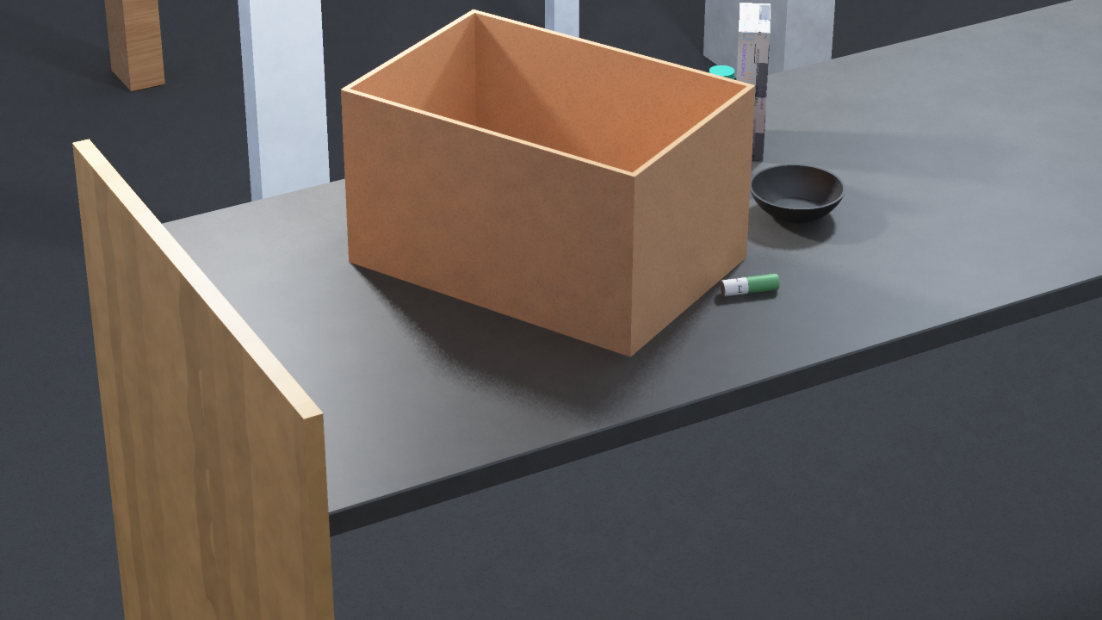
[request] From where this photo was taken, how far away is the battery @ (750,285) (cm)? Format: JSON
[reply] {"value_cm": 273}
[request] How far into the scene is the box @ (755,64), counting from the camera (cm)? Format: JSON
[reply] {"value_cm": 296}
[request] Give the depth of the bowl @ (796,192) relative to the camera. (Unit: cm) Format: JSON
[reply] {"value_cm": 294}
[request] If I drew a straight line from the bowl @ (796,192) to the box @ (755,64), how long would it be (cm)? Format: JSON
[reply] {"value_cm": 17}
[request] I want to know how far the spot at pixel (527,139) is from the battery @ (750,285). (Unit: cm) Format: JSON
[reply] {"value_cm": 36}
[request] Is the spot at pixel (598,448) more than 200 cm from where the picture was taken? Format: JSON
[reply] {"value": true}
